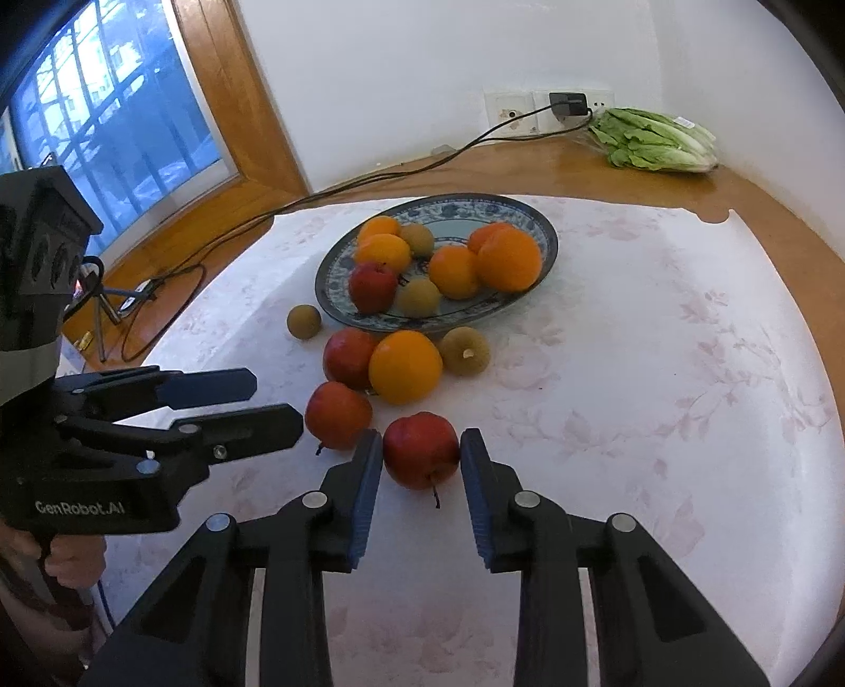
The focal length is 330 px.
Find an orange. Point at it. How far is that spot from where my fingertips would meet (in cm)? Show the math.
Where the fingertips would meet: pixel (426, 444), depth: about 12.9 cm
Orange: pixel (406, 365), depth: about 14.7 cm
Forward = object depth - fingertip depth = 14.7 - 12.9 = 1.8 cm
Right of the fingertips: about -0.9 cm
Down from the fingertips: about -3.1 cm
Distance = sqrt(forward^2 + right^2 + down^2) = sqrt(1.8^2 + (-0.9)^2 + (-3.1)^2) = 3.7 cm
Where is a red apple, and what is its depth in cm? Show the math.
Pixel: (374, 282)
Edges: (373, 262), (373, 314)
Size in the image = 314 - 262 = 52 px
Physical size: about 3.2 cm
Distance = focal length * physical size / size in the image = 330 * 3.2 / 52 = 20.3 cm
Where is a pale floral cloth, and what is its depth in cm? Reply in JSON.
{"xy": [658, 382], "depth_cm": 13.3}
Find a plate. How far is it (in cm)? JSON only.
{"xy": [453, 215], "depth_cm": 27.1}
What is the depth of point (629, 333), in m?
0.156
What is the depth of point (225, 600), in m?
0.044
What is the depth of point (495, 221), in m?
0.250
